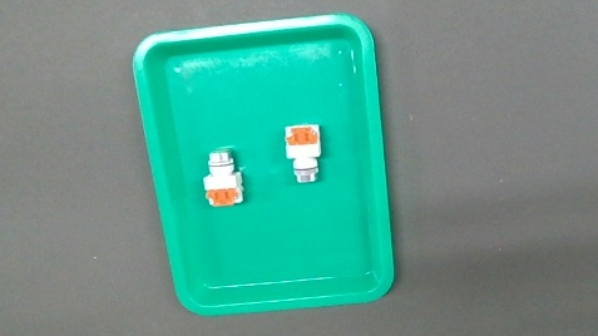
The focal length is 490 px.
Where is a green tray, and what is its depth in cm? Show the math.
Pixel: (310, 243)
Edges: (250, 24), (279, 308)
Apparent size = √((279 − 250)² + (308 − 24)²) = 285 px
Actual size ≈ 33.0 cm
Distance = focal length × actual size / apparent size = 490 × 33.0 / 285 = 56.7 cm
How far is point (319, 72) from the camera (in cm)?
55.3
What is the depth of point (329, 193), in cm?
58.4
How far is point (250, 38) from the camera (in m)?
0.534
